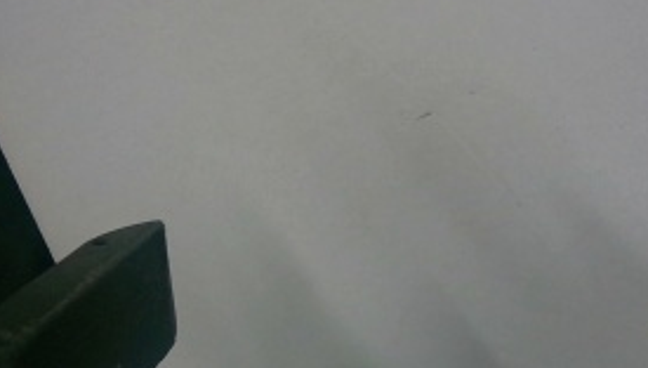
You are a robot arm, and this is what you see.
Taking depth into account, what's the distance between the point at (222, 362) and the bare white table at (463, 161)? -> Around 96 millimetres.
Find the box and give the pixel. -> I'd need a view that shows the box, and this one doesn't.
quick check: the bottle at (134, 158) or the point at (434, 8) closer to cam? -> There isn't a bottle in this view.
